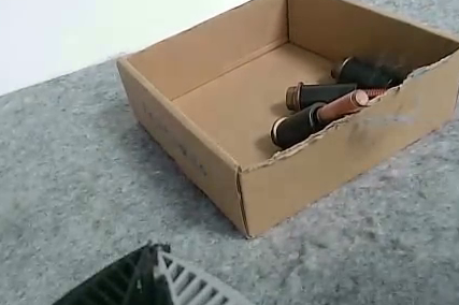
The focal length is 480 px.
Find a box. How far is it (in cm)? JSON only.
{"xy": [343, 154], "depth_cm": 25.1}
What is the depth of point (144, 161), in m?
0.326
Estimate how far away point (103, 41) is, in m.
0.441
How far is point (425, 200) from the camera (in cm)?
24.9
